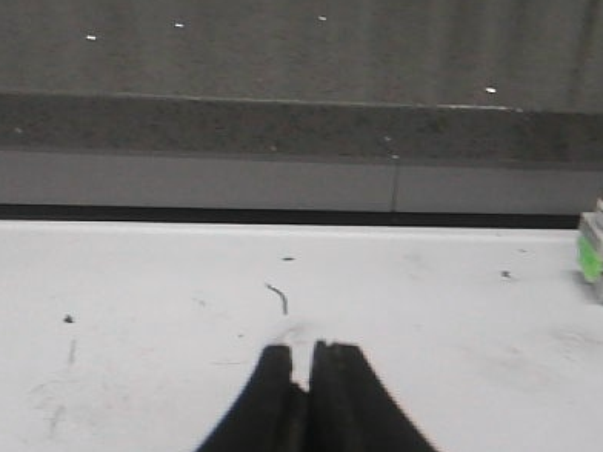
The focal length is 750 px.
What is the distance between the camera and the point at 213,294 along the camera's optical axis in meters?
0.470

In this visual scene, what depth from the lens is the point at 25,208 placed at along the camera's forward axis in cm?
54.1

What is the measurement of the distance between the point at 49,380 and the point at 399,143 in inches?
10.49

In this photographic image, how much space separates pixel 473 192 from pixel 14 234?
323mm

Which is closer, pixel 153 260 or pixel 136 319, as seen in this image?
pixel 136 319

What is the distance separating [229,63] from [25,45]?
0.499 ft

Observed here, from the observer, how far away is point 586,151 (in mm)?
517

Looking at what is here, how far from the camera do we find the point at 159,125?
501mm

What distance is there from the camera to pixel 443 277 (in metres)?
0.497

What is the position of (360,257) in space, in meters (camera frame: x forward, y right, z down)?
(0.513, 0.040, 0.022)

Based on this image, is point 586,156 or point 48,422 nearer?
point 48,422

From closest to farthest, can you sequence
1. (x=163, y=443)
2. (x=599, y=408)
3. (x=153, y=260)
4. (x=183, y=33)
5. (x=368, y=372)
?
(x=368, y=372) < (x=163, y=443) < (x=599, y=408) < (x=153, y=260) < (x=183, y=33)

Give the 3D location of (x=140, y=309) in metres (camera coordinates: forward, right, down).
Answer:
(0.453, -0.096, 0.050)

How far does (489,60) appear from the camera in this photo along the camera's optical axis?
586mm

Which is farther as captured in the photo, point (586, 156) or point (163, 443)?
point (586, 156)

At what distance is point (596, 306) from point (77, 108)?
355mm

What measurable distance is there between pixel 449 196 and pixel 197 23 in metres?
0.258

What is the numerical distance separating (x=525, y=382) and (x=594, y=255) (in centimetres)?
10.2

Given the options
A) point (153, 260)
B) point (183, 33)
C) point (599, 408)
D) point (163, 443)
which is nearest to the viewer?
point (163, 443)

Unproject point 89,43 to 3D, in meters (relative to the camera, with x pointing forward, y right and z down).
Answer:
(0.573, -0.159, -0.137)

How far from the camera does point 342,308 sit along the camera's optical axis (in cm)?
46.4

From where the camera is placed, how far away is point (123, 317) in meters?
0.447

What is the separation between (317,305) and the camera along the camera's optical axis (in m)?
0.466
